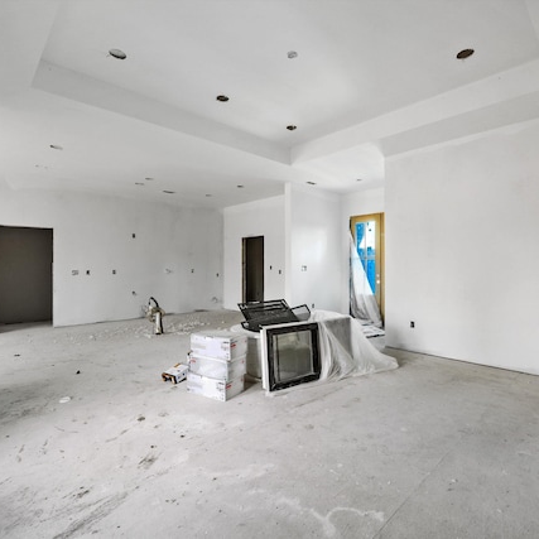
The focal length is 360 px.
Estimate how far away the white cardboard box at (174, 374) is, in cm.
362.3
